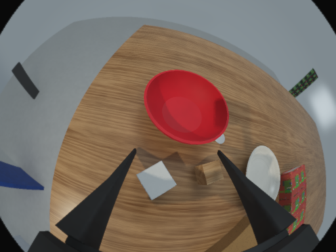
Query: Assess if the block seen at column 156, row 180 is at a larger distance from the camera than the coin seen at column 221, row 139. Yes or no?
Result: No.
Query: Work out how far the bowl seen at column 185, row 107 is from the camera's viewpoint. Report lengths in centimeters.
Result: The depth is 18.0 cm.
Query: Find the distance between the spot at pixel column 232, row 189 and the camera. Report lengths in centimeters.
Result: 14.1 cm from the camera.
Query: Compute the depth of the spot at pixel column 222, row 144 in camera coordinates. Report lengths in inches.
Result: I'd estimate 6.7 in.
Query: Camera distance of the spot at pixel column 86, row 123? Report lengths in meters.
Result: It's 0.140 m away.
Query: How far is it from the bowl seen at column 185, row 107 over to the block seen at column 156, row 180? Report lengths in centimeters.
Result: About 11.7 cm, straight-line.
